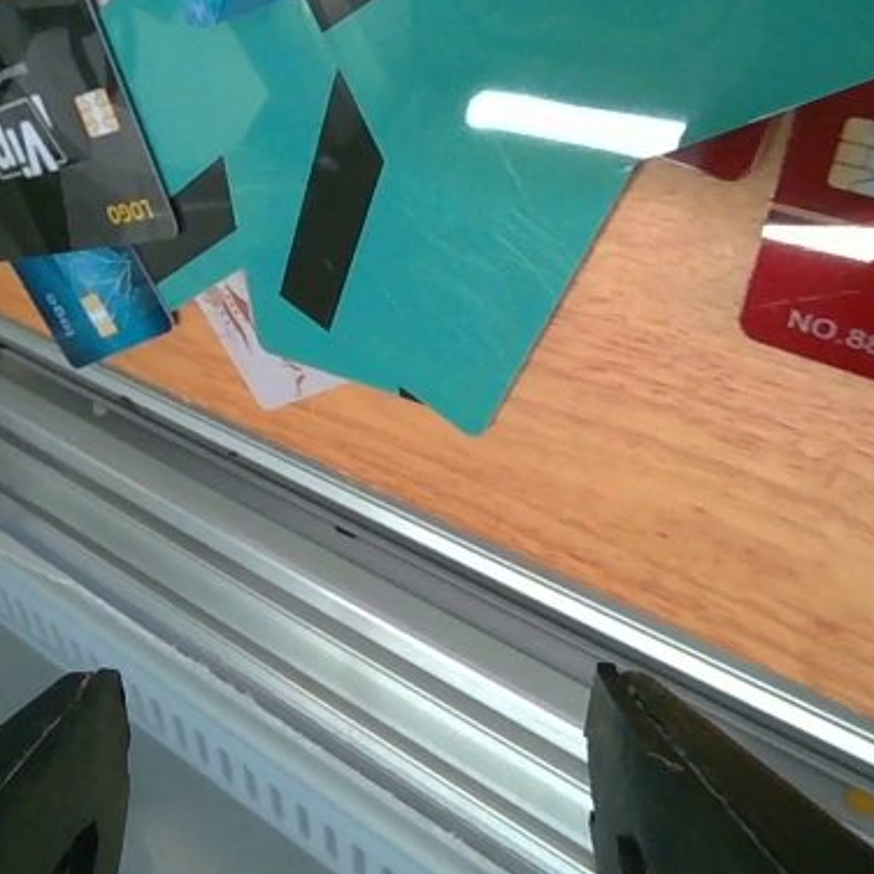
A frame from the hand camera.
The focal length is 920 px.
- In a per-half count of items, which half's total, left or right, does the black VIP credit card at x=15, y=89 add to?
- Left.
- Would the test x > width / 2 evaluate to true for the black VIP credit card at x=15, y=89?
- No.
